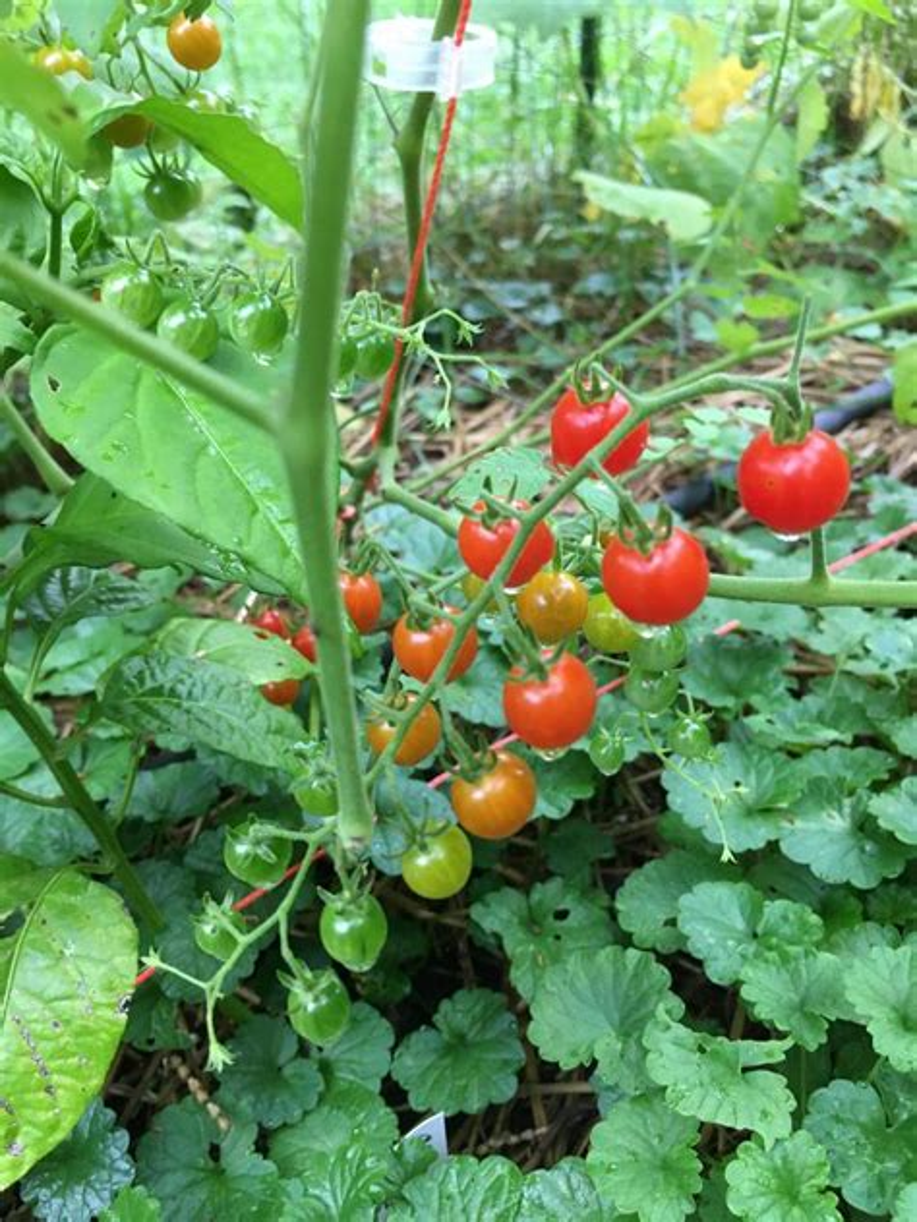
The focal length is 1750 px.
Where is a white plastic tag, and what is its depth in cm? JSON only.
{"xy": [430, 58], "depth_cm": 36.5}
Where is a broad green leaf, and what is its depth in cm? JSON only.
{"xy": [173, 447], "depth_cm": 30.3}
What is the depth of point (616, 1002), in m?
0.359
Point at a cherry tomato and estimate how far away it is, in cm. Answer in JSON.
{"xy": [794, 482], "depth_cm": 28.8}
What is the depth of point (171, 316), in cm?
31.5
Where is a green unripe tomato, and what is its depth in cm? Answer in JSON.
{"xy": [354, 931], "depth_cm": 29.4}
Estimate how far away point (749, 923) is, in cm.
36.3
